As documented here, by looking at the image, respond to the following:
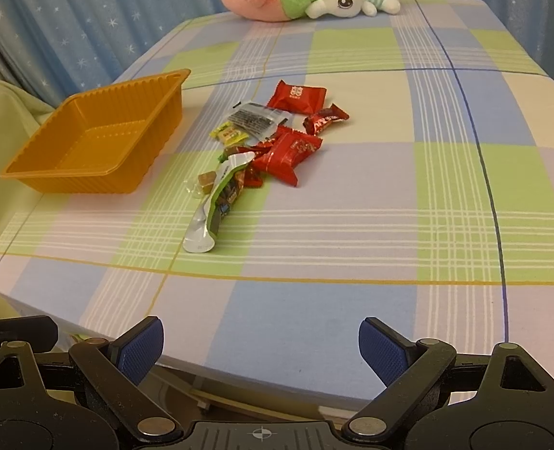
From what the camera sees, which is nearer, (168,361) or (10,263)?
(168,361)

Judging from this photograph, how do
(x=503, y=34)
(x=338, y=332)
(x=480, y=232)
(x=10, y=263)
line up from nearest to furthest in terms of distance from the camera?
(x=338, y=332), (x=480, y=232), (x=10, y=263), (x=503, y=34)

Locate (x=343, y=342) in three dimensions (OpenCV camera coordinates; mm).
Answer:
(48, 84, 247)

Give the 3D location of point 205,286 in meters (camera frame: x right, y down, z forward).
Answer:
(-0.062, 0.053, 0.306)

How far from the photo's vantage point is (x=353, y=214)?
31.9cm

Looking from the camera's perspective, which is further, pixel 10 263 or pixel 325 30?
pixel 325 30

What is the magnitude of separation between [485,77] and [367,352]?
0.473m

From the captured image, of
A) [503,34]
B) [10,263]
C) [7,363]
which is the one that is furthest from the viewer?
[503,34]

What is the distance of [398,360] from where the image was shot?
0.321 feet

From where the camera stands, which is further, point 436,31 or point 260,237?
point 436,31

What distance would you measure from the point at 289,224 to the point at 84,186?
27.1 cm

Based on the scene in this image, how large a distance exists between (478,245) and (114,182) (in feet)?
1.248

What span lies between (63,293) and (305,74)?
0.441 metres

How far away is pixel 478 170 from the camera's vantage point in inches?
12.54

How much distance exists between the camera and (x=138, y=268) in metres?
0.336

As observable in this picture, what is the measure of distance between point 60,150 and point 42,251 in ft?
0.717

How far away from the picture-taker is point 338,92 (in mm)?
458

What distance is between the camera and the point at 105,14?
918 millimetres

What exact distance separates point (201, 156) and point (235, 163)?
9.2 centimetres

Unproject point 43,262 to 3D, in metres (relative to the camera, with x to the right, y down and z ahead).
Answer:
(-0.288, 0.045, 0.376)

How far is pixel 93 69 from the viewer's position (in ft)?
3.791

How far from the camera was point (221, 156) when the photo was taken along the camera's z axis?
0.414 meters

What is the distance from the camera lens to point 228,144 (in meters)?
0.421
